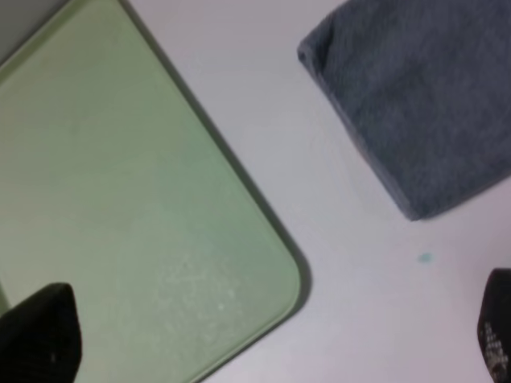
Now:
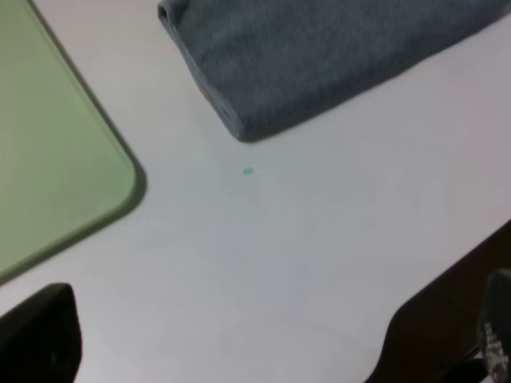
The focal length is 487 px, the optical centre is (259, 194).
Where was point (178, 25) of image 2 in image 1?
[323, 70]
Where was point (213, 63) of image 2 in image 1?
[371, 117]
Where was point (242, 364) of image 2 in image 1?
out of view
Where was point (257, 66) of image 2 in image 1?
[427, 117]
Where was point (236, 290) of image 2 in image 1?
out of view
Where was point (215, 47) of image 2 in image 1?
[371, 95]
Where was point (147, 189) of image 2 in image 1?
[312, 282]
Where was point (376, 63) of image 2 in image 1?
out of view
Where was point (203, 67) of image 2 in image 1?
[359, 124]
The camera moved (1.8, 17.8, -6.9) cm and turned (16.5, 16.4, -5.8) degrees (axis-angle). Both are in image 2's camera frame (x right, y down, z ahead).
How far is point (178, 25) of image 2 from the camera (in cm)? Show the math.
In image 1: (323, 70)
Lens distortion: small
Corrected for the turn = (323, 70) rotated by (-16.5, -16.4, 5.8) degrees = (187, 213)
Shift in y = 213 - 25 = 188 px
Pixels from centre = 213 - 194 = 19 px
Depth = (focal length · move down - pixels from centre · move ahead) / shift = (487 · 17.8 - 19 · (-6.9)) / 188 = (8668.6 - (-131.1)) / 188 = 8799.7 / 188 = 46.8 cm
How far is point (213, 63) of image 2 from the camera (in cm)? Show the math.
In image 1: (371, 117)
Lens distortion: small
Corrected for the turn = (371, 117) rotated by (-16.5, -16.4, 5.8) degrees = (229, 264)
Shift in y = 264 - 63 = 201 px
Pixels from centre = 264 - 194 = 70 px
Depth = (focal length · move down - pixels from centre · move ahead) / shift = (487 · 17.8 - 70 · (-6.9)) / 201 = (8668.6 - (-483)) / 201 = 9151.6 / 201 = 45.5 cm
